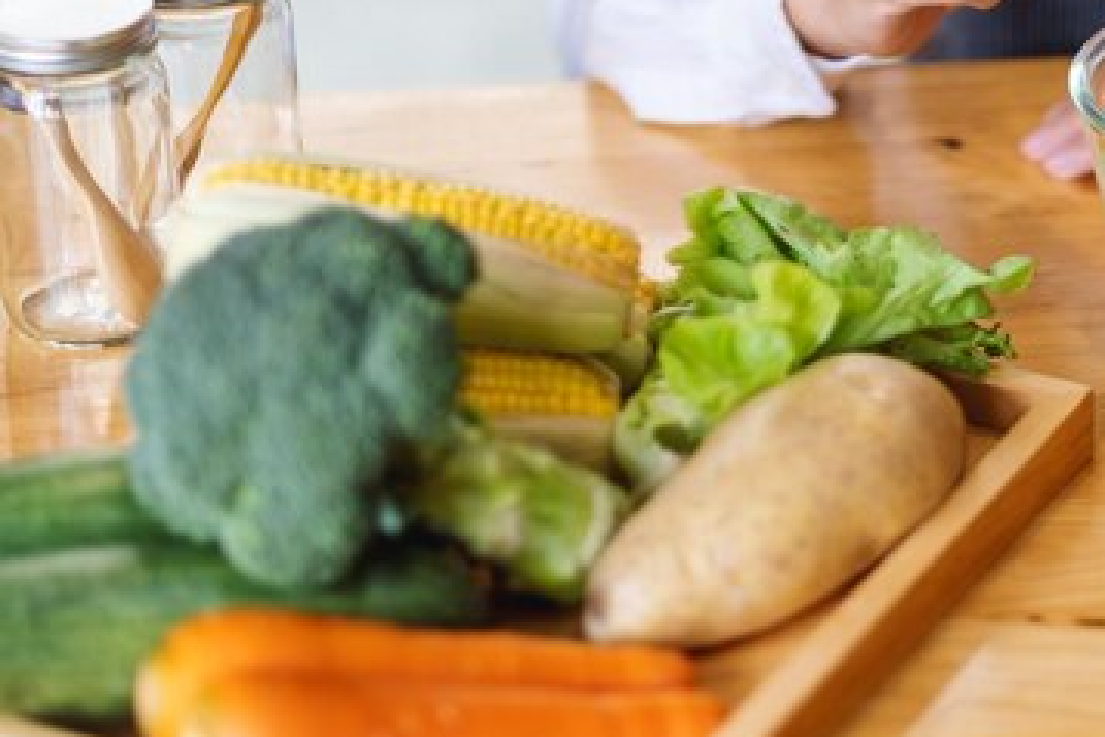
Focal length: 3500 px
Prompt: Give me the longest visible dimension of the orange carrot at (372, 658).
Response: Somewhere around 17 centimeters.

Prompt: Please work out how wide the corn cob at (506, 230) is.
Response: 5 centimeters or so.

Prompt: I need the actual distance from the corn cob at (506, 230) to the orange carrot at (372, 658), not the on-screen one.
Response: Roughly 18 centimeters in a straight line.

